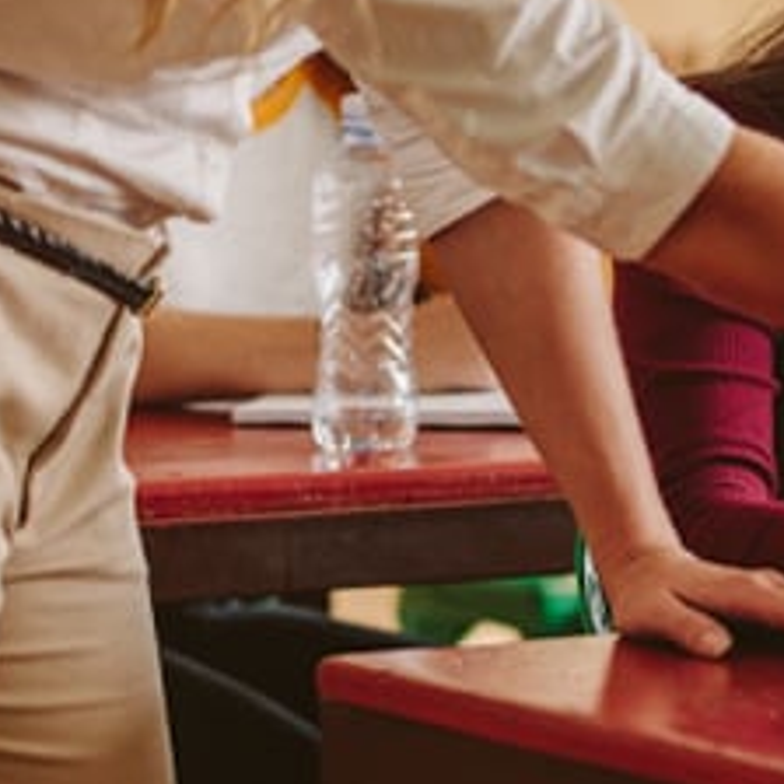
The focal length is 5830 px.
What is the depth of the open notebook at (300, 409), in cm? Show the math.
Edge pixels: (185, 409), (513, 409)
True size ≈ 22.6 cm
Size in the image = 513 - 185 = 328 px
Distance from the camera = focal length · true size / size in the image = 5830 · 22.6 / 328 = 401.7 cm
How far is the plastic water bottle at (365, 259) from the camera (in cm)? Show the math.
Edge pixels: (358, 94), (353, 467)
True size ≈ 26.9 cm
Size in the image = √((358 - 353)² + (467 - 94)²) = 373 px
Distance from the camera = focal length · true size / size in the image = 5830 · 26.9 / 373 = 420.4 cm
